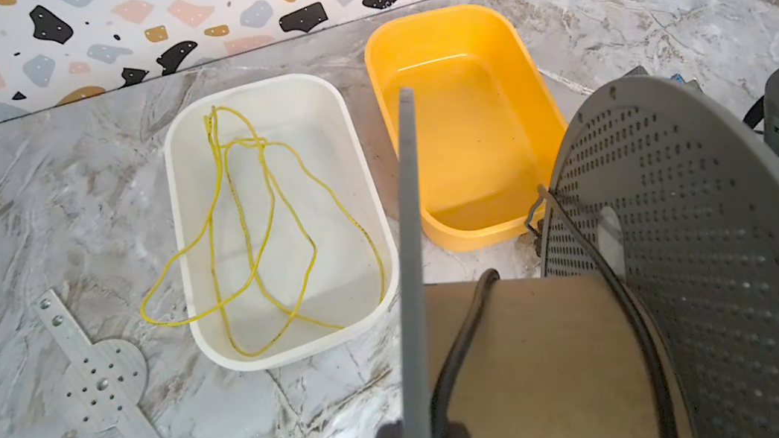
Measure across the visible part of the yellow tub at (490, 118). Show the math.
Real size ≈ 24.7 cm
Edge pixels: (433, 11), (516, 235)
Size in the image = √((516 - 433)² + (235 - 11)²) = 239 px
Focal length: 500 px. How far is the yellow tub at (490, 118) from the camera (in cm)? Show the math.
Distance = focal length × real size / size in the image = 500 × 24.7 / 239 = 51.7 cm
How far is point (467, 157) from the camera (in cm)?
52.8
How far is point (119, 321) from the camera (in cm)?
43.6
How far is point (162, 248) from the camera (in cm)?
46.7
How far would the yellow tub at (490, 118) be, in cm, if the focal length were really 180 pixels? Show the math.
Distance = focal length × real size / size in the image = 180 × 24.7 / 239 = 18.6 cm
